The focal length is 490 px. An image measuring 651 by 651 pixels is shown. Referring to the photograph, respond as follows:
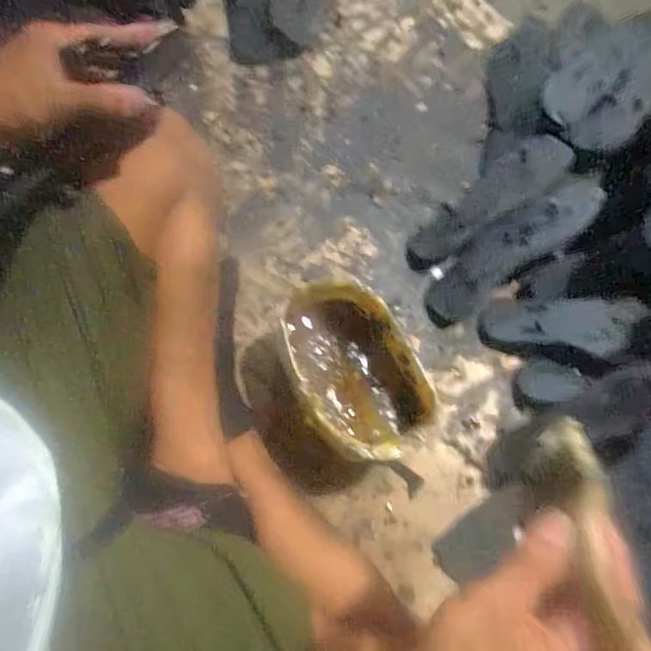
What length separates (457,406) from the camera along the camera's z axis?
0.633 m

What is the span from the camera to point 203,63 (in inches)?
29.01

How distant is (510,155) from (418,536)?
0.514 metres

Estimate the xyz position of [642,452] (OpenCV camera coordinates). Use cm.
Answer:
(33.7, 13.5, 52.3)

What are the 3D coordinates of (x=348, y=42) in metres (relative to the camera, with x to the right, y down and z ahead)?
(0.035, -0.438, 0.761)

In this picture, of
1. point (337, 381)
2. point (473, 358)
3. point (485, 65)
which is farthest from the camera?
point (485, 65)

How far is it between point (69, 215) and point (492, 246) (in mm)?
501

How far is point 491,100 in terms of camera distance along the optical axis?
0.730 metres

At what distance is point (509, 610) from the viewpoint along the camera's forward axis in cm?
25.7

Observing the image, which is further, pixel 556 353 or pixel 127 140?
pixel 556 353

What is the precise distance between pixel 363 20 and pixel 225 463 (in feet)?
2.276

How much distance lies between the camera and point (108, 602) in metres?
0.400

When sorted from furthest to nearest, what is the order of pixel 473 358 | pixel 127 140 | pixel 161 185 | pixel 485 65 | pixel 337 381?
pixel 485 65 → pixel 473 358 → pixel 337 381 → pixel 161 185 → pixel 127 140

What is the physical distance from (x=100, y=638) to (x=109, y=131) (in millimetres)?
406

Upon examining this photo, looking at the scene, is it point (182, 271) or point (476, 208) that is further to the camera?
point (476, 208)

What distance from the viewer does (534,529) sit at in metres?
0.277

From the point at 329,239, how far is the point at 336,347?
165 millimetres

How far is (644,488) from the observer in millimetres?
523

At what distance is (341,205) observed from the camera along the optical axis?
0.684 meters

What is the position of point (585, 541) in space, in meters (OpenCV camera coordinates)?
(0.140, 0.116, 0.265)

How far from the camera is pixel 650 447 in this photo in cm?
52.0

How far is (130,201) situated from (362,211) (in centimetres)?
31.2
